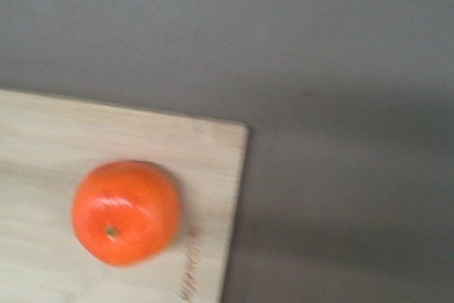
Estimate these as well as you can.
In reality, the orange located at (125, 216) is 74 mm wide.
